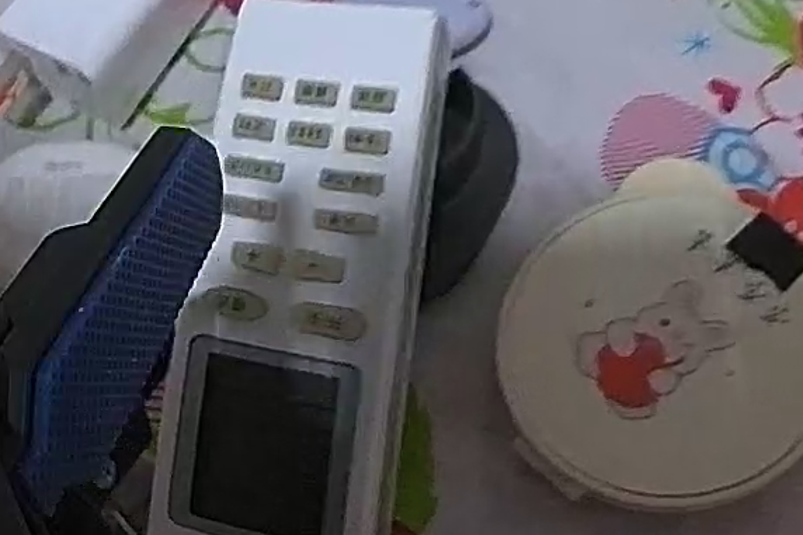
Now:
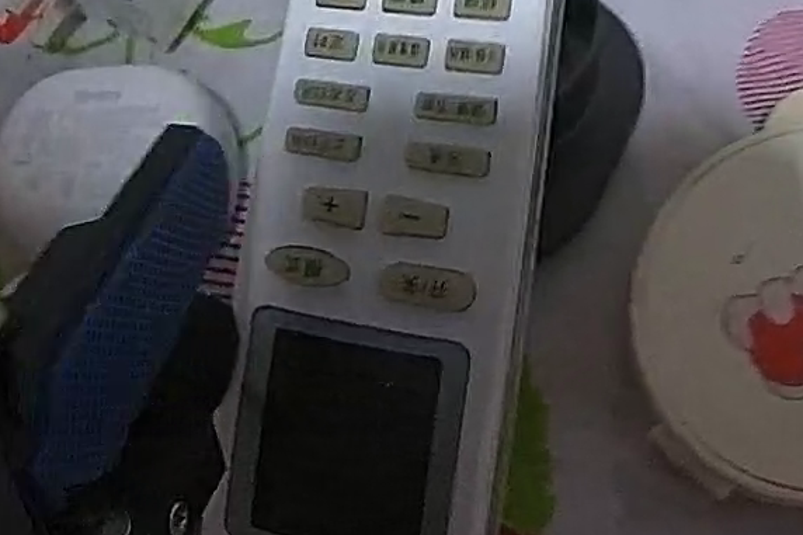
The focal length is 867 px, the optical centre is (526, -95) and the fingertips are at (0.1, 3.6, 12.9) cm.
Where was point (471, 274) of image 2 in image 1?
[362, 311]
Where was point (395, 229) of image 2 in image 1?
[303, 275]
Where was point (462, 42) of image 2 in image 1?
[357, 129]
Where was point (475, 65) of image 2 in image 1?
[366, 147]
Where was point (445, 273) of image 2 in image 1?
[342, 310]
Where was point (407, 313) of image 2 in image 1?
[313, 341]
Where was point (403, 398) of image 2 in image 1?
[309, 410]
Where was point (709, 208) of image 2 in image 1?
[565, 261]
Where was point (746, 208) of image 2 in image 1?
[597, 261]
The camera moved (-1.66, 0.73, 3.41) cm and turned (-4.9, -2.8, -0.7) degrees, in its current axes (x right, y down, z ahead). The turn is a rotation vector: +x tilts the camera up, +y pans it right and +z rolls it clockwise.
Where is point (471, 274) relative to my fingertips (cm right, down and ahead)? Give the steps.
In image 1: (362, 311)
Lens distortion: too large to triangulate
Depth by eye ≈ 11.6 cm
Right of the camera ≈ -0.8 cm
Down from the camera ≈ 5.3 cm
From the fingertips = (right, down, depth) − fingertips = (-0.8, 5.3, 11.6) − (0.1, 3.6, 12.9) = (-0.9, 1.7, -1.3) cm
Between the fingers? maybe
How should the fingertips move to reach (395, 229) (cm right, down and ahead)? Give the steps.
In image 1: (303, 275)
Lens distortion: too large to triangulate
Depth by eye ≈ 12.0 cm
Right of the camera ≈ -1.9 cm
Down from the camera ≈ 4.8 cm
From the fingertips = (right, down, depth) − fingertips = (-1.9, 4.8, 12.0) − (0.1, 3.6, 12.9) = (-2.0, 1.2, -0.9) cm
Between the fingers? maybe
